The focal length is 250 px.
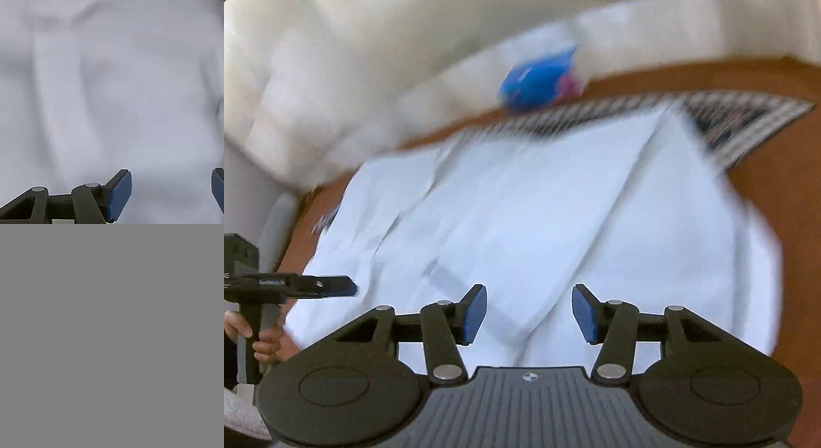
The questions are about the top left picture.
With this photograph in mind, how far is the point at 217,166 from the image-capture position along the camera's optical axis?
22.0 cm

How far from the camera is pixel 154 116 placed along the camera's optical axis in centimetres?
21.6

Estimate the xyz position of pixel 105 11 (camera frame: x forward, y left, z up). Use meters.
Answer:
(0.240, 0.010, 0.103)

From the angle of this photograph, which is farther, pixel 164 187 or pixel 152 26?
pixel 152 26

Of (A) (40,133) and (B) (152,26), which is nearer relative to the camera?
(A) (40,133)

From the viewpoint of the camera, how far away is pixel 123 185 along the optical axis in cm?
12.1

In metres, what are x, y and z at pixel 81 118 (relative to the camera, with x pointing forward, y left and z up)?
(0.185, 0.024, -0.005)

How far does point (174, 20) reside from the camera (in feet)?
0.927

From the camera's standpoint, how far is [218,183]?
4.42 inches

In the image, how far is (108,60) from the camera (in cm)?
21.8

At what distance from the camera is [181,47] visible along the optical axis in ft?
0.880

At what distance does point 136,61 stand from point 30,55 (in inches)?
3.97

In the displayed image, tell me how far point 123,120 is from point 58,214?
117 millimetres

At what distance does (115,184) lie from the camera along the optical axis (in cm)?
11.3

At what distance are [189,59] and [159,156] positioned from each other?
0.415 feet

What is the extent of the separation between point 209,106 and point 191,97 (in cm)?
2.5

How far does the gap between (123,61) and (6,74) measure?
0.351 feet

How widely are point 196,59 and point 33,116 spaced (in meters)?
0.194

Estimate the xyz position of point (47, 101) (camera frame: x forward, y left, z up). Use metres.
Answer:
(0.180, 0.049, 0.008)

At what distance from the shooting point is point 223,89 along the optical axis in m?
0.262
